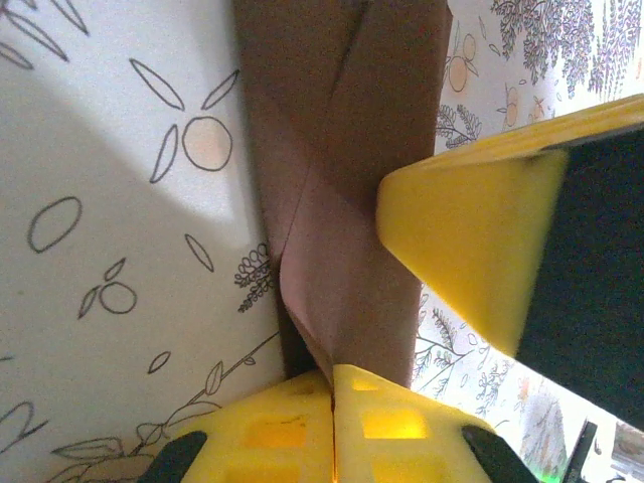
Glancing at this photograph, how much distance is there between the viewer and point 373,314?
0.10m

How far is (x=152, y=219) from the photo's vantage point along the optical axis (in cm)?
6.1

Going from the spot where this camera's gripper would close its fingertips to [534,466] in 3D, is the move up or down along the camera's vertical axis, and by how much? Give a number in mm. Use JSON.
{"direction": "down", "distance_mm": 127}

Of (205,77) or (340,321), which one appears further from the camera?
(340,321)

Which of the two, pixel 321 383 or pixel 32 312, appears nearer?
pixel 32 312

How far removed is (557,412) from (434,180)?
12.71 inches

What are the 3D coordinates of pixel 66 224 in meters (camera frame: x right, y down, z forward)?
(-0.035, -0.002, 0.053)

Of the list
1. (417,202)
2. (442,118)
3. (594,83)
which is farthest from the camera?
(594,83)

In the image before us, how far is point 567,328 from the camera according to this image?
6.2 cm

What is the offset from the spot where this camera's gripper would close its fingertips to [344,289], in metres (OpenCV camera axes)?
(0.003, -0.023, 0.000)

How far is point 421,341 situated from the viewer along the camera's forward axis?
0.426ft

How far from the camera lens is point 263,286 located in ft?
0.26

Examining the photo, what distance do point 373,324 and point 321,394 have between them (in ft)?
0.10

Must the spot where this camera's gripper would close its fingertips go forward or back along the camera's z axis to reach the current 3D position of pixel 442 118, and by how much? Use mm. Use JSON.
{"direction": "forward", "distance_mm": 25}

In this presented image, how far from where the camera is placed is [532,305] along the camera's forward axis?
63 mm

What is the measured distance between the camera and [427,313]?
0.426ft

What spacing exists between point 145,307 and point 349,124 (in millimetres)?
56

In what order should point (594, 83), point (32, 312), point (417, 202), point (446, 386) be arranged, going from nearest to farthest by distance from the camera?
point (32, 312)
point (417, 202)
point (446, 386)
point (594, 83)

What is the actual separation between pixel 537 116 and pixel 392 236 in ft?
0.44

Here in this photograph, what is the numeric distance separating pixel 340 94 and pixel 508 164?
40 millimetres

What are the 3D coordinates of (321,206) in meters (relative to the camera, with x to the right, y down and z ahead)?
(-0.001, -0.008, 0.085)

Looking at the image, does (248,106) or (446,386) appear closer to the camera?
(248,106)

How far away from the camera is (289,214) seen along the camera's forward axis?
0.08m

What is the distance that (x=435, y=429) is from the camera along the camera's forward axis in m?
0.06

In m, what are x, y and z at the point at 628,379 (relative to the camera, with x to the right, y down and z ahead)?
(0.047, 0.021, 0.061)

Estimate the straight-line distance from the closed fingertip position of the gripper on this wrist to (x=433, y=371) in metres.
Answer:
0.06

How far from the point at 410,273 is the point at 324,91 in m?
0.06
